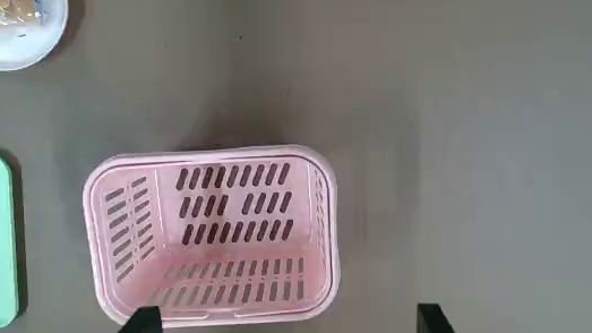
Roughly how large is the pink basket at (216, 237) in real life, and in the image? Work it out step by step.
Real size ≈ 27.2 cm
Opposite edges: (90, 243), (335, 231)
Size in the image = √((335 − 90)² + (243 − 231)²) = 245 px
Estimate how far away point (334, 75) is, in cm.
60.2
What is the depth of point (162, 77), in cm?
60.2
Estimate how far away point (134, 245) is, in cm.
56.1
